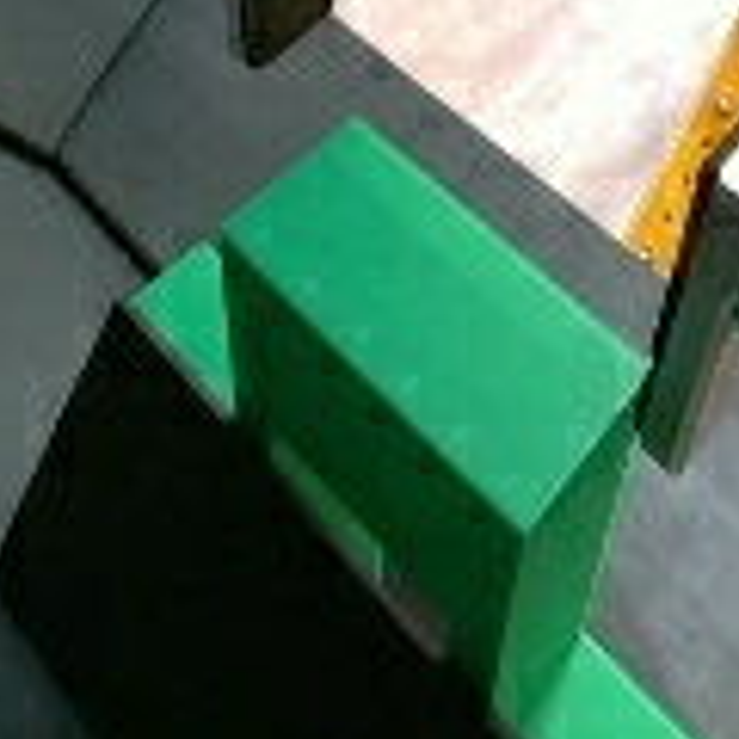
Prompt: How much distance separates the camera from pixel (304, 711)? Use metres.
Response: 0.155 m

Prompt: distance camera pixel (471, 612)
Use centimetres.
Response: 14.0 cm

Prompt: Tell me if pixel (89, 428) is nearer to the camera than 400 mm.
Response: yep

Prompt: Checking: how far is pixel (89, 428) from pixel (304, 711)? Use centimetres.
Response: 5.9 cm

